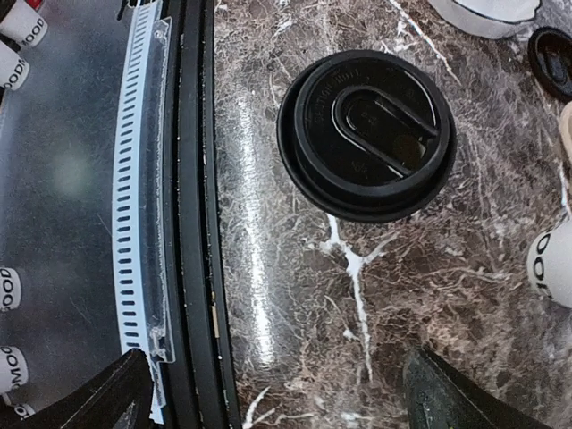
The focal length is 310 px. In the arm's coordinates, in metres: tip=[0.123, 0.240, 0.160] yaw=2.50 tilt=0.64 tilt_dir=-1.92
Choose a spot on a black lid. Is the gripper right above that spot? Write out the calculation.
Black lid: at (368, 142)
Spot straight below the gripper: (319, 309)
Gap right in the image: about 0.035 m
Gap up in the image: about 0.087 m
Image right, in the arm's axes = (cos(yaw), sin(yaw)) = (cos(2.50), sin(2.50)) = (-0.801, 0.598)
Image up, in the arm's axes = (-sin(yaw), cos(yaw)) = (-0.598, -0.801)
Move = gap right * image right + gap up * image up = 0.035 * (-0.801, 0.598) + 0.087 * (-0.598, -0.801) = (-0.080, -0.049) m
Goal = tip + move = (0.123, 0.240) + (-0.080, -0.049) = (0.043, 0.191) m
Length of the move = sqrt((-0.080)^2 + (-0.049)^2) = 0.094 m
Lined up (within 0.02 m)? 0.094 >= 0.02, so no
